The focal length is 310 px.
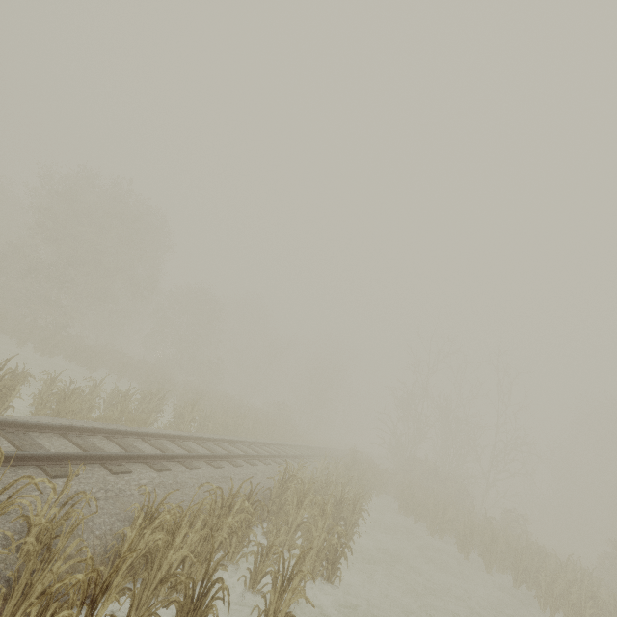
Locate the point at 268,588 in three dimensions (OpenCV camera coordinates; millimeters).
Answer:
(-862, 6032, 6645)

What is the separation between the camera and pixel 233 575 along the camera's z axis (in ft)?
21.7

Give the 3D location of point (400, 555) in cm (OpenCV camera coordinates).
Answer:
(347, 933, 1164)

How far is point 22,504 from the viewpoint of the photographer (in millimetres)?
4453

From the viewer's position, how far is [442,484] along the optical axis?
24922mm

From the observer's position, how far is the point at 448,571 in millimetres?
11984

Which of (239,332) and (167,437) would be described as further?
(239,332)

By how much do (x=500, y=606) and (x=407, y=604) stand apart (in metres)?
5.03

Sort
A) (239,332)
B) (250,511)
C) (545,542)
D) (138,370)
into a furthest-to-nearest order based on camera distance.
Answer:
1. (239,332)
2. (545,542)
3. (138,370)
4. (250,511)

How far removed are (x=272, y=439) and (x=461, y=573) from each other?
13338 millimetres

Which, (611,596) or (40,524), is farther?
(611,596)

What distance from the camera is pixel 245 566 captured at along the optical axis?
7.10 metres

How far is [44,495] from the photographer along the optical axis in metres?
4.80

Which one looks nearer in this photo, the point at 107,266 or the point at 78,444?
the point at 78,444

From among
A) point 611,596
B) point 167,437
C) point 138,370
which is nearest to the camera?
point 167,437

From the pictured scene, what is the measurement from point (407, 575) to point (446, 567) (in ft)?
11.4

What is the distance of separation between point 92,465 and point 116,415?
17.4 ft

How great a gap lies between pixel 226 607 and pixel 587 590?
14.2m

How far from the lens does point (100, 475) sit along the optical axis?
6004 mm

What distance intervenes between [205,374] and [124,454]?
27.5 meters

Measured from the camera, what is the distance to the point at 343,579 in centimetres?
830
